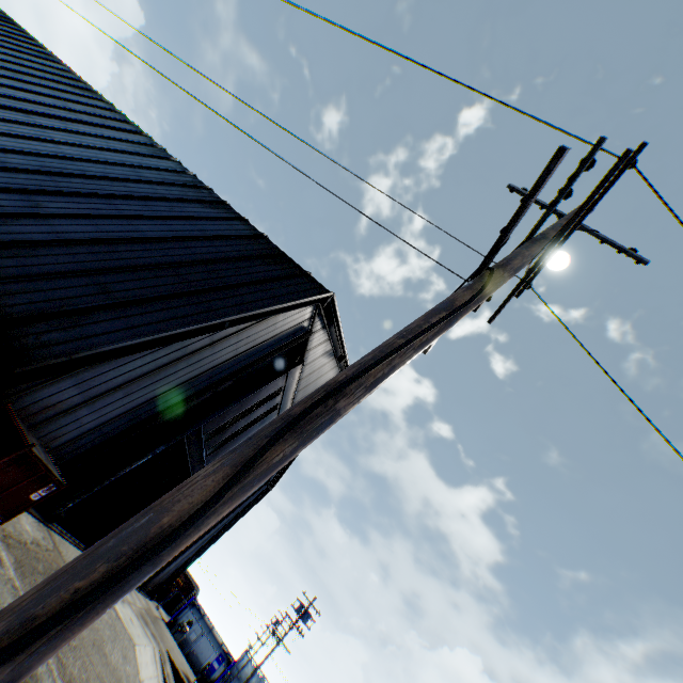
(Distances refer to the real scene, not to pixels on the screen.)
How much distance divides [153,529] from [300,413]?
0.72 meters

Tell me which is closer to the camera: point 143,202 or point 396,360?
point 396,360

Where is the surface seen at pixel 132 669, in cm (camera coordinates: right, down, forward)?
(-651, 1024, 1066)

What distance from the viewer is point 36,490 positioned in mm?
6977

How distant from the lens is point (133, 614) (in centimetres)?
1519

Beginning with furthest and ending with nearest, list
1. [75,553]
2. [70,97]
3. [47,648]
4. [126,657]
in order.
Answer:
1. [70,97]
2. [75,553]
3. [126,657]
4. [47,648]

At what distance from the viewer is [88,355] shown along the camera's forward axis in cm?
728

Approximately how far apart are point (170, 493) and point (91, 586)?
341 millimetres

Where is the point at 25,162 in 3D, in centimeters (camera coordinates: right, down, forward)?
(-1090, -616, 1177)

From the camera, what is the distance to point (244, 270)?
12.4 metres

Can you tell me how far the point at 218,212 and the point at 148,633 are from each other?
19600mm

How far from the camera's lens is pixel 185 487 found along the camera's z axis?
1.37 metres

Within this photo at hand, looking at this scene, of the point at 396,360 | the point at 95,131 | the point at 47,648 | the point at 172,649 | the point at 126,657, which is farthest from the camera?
the point at 172,649

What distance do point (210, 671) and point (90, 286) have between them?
38.3 m

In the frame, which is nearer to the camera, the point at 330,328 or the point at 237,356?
the point at 237,356

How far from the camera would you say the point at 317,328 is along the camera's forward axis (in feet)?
51.4

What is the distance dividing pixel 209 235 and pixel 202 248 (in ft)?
3.09

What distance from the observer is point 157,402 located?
10.7m

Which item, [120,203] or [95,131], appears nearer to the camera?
[120,203]

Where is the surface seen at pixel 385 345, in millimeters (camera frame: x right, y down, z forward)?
(284, 24, 2189)

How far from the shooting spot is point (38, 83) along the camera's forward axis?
57.0 feet

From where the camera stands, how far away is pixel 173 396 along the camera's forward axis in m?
11.1

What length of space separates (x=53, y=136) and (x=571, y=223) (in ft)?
62.7
